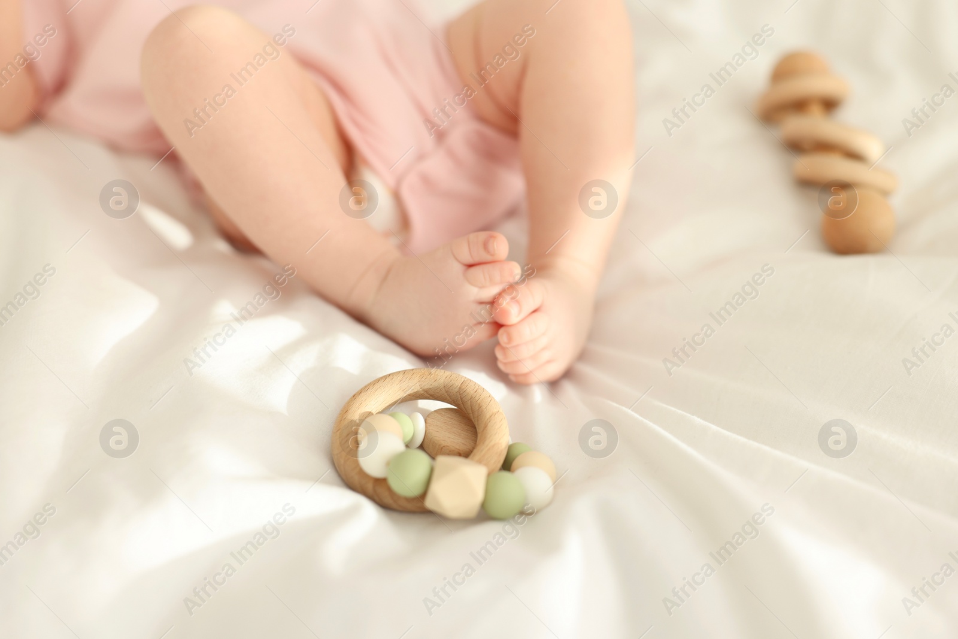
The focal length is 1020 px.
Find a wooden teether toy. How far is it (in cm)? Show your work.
Location: (442, 436)
Edge pixels: (336, 418), (551, 484)
Size in the image = sqrt((551 - 336)^2 + (484 - 418)^2) = 225 px
True size: about 8.7 cm
Depth = focal length * true size / size in the image = 1020 * 8.7 / 225 = 39.4 cm
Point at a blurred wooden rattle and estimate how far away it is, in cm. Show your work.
Location: (831, 153)
Edge pixels: (785, 57), (876, 249)
Size in the image = sqrt((876 - 785)^2 + (249 - 57)^2) = 212 px
True size: about 11.7 cm
Depth = focal length * true size / size in the image = 1020 * 11.7 / 212 = 56.3 cm
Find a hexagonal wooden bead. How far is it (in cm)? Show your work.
Location: (456, 488)
Edge pixels: (446, 517), (466, 458)
Size in the image = sqrt((466 - 446)^2 + (517 - 458)^2) = 62 px
True size: about 2.3 cm
Depth = focal length * true size / size in the image = 1020 * 2.3 / 62 = 37.8 cm
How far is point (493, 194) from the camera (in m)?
0.57
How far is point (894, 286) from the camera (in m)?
0.46
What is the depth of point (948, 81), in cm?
61.8
